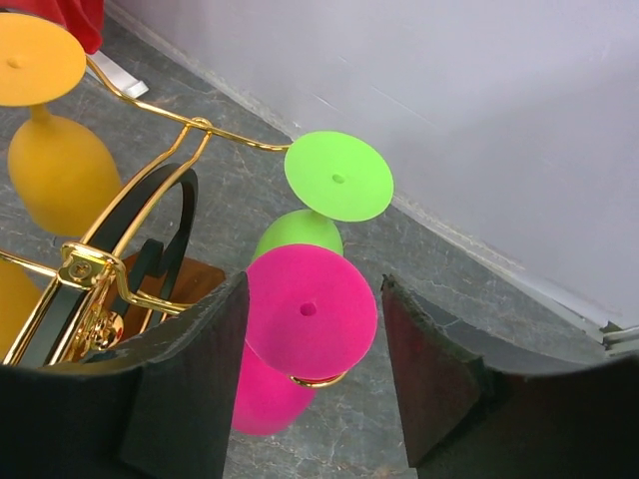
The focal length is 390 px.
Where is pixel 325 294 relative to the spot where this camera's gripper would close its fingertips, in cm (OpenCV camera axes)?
(0.6, 1.3, 6.6)

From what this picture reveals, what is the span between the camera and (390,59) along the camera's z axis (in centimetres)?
43.7

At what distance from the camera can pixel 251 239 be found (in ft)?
1.664

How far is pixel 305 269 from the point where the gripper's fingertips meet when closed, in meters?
0.069

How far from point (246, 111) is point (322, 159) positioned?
1.247ft

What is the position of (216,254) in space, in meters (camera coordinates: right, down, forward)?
(-0.128, 0.018, 0.485)

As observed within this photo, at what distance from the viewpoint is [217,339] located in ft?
0.335

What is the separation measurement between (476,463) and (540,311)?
0.619 m

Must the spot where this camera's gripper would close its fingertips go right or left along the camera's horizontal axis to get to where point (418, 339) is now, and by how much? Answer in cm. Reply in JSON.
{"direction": "right", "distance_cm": 2.7}

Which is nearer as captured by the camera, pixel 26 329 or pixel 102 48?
pixel 26 329

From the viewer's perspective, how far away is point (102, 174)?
325mm

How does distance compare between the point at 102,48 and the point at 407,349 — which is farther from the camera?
the point at 102,48

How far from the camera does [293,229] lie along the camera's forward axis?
312 millimetres

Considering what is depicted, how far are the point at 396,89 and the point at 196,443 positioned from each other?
0.454m

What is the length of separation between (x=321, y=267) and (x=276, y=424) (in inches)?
5.27

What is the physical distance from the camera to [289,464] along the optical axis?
1.341 feet

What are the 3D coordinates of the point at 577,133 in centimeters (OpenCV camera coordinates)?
(27.1, -11.3, 40.5)

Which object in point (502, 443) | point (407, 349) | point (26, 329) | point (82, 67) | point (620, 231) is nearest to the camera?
point (502, 443)

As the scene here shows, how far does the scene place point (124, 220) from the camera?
0.179m

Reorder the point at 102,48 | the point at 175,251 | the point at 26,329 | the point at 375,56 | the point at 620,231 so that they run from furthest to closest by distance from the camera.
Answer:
1. the point at 102,48
2. the point at 620,231
3. the point at 375,56
4. the point at 175,251
5. the point at 26,329

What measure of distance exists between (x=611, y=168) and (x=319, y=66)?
1.161ft

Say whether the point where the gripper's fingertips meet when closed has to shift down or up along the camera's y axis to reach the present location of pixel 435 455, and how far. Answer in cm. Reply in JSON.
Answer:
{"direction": "down", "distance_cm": 3.1}

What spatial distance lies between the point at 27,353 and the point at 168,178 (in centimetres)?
10.9

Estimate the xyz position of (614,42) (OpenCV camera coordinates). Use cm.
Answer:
(25.6, -17.2, 33.5)

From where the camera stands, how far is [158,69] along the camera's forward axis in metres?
0.584

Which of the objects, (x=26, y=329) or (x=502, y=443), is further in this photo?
(x=26, y=329)

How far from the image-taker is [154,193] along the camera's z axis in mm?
199
